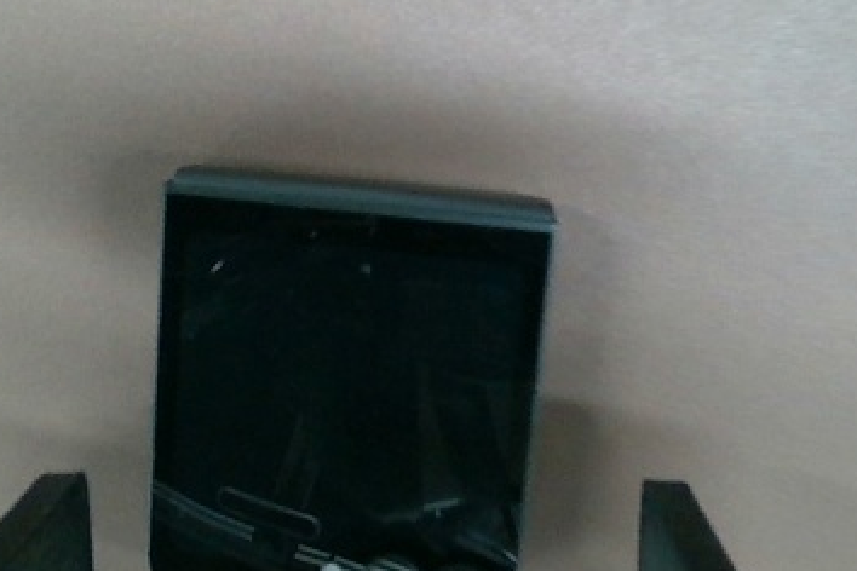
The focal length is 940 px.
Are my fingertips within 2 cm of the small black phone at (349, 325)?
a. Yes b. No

b. No

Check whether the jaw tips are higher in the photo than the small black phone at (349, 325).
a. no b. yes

a. no

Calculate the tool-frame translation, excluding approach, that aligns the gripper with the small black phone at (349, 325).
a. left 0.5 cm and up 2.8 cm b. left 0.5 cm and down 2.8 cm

a. left 0.5 cm and up 2.8 cm

